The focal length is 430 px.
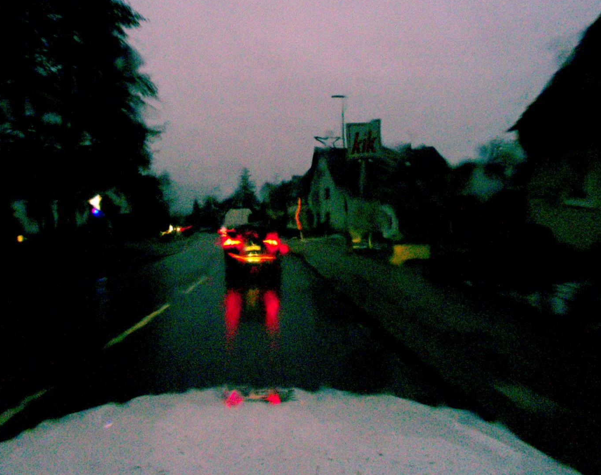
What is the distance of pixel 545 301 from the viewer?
7624 millimetres

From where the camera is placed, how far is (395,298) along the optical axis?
8.30 m

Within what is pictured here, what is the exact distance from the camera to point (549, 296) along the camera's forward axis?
806cm

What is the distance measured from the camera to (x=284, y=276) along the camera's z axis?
501 inches

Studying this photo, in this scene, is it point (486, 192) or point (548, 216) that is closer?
point (548, 216)

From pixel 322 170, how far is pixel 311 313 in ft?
155

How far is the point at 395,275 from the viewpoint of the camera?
1173 cm

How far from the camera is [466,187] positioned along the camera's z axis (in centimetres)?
2755

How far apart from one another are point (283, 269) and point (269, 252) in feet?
2.16

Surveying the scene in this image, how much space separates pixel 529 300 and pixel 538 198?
6.84m

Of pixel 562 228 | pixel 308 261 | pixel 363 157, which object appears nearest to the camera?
pixel 562 228

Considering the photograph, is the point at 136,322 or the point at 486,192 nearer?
the point at 136,322

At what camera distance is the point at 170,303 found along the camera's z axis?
8.20m

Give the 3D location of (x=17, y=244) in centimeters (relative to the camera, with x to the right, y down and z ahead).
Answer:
(-1596, 39, 2221)

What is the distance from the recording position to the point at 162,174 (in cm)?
2285

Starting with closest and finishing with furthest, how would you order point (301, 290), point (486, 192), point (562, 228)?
point (301, 290) → point (562, 228) → point (486, 192)

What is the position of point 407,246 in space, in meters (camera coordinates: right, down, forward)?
(3.74, 0.33, 16.01)

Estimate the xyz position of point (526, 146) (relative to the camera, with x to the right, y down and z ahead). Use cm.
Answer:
(638, -260, 1304)

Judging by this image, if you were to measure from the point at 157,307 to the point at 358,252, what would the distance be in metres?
14.7

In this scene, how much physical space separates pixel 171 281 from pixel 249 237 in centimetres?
275

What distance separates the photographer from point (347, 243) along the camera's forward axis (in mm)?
22304

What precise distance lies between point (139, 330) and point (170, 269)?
847 centimetres

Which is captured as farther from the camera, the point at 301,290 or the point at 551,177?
the point at 551,177
